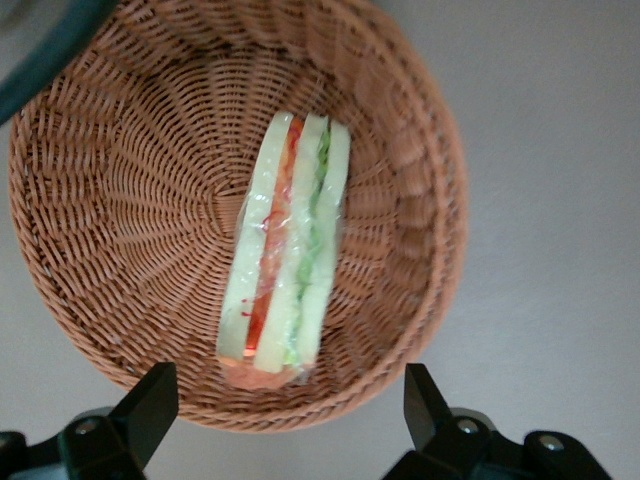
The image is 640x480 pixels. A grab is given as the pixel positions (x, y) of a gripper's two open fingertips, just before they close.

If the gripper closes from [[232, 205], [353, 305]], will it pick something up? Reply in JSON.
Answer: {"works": true}

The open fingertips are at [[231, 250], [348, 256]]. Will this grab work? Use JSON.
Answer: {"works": true}

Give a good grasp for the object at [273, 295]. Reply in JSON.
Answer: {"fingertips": [[229, 243], [355, 266]]}

